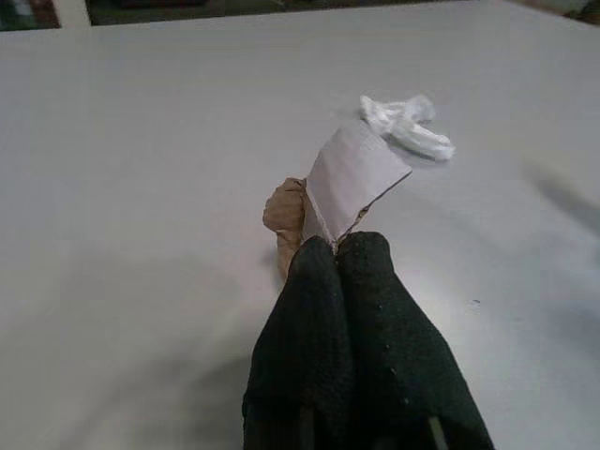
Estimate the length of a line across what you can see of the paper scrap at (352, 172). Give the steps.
Actual size ≈ 3.7 cm
Edges: (303, 223), (384, 141)
Apparent size = sqrt((384 - 303)^2 + (223 - 141)^2) = 115 px
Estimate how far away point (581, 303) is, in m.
0.226
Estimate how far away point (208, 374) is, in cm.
16.9
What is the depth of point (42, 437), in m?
0.144
